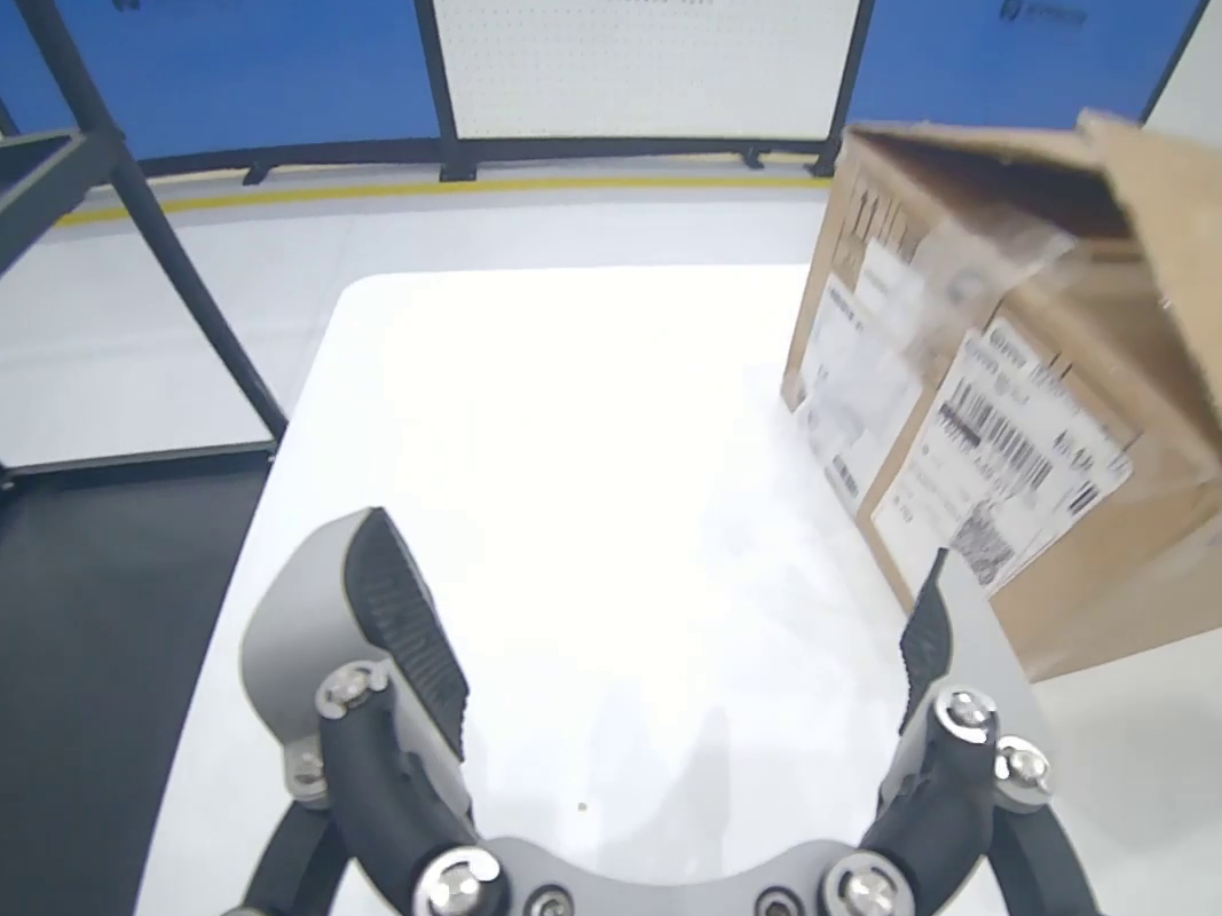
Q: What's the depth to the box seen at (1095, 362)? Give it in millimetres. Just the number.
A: 155
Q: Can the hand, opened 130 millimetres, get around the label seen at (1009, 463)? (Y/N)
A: Y
